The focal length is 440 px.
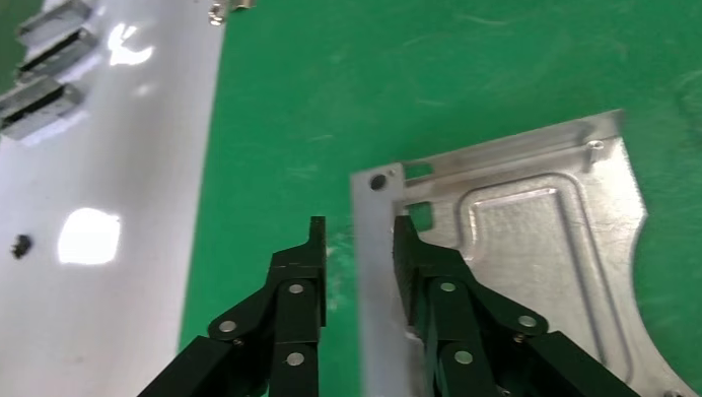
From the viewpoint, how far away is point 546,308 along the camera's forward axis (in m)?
0.169

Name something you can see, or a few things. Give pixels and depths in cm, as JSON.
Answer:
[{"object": "plate", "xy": [530, 248], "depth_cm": 17.9}]

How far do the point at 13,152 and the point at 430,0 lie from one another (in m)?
0.579

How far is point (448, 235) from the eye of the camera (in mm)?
191

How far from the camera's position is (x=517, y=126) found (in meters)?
0.202

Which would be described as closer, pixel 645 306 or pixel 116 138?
pixel 645 306

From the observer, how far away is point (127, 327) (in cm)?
37.9

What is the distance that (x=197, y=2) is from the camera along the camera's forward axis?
1.708 feet

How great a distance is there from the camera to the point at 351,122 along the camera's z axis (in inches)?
9.33

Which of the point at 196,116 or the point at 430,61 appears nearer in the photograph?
the point at 430,61

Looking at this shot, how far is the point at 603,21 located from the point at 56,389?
495 millimetres

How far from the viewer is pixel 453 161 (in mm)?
204

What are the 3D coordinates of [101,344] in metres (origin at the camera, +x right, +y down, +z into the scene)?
(-0.226, 0.133, 0.383)

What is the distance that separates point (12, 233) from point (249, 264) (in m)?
0.443

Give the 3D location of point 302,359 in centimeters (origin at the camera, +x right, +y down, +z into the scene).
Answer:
(-1.1, 3.5, 9.4)

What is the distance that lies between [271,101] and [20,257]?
15.99 inches

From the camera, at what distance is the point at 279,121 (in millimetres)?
255

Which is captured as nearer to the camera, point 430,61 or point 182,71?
point 430,61
